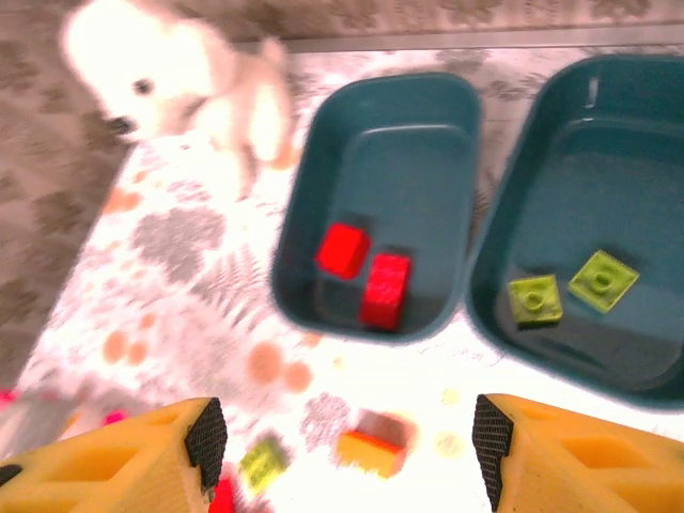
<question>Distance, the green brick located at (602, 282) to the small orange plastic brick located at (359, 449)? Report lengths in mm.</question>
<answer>220</answer>
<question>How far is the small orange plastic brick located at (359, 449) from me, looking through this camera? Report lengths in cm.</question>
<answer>32.1</answer>
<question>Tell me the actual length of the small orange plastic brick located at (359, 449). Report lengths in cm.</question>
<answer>5.2</answer>
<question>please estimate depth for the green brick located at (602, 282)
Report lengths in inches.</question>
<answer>11.9</answer>
